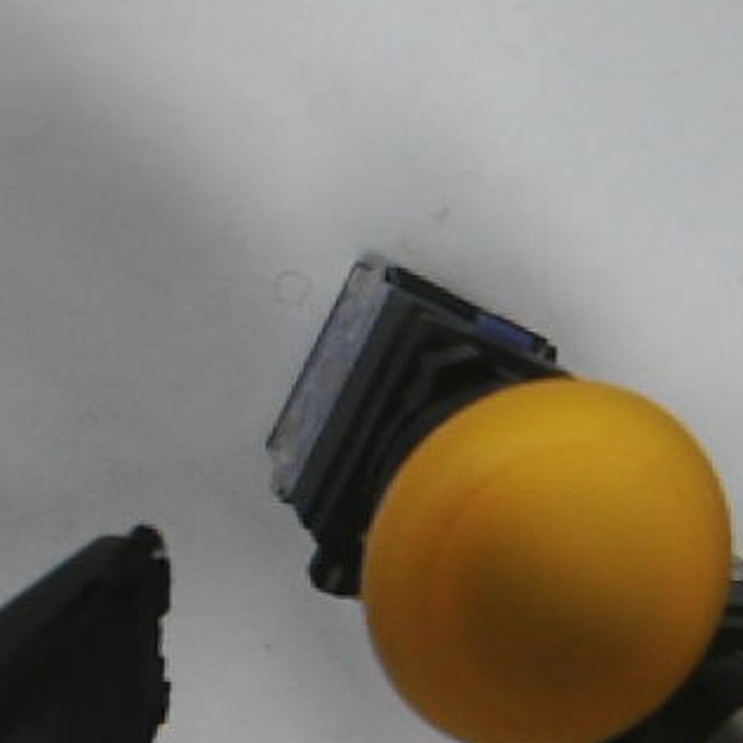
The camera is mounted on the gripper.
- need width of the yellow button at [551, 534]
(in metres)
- I'd say 0.038 metres.
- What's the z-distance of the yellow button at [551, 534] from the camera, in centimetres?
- 11.3 centimetres.
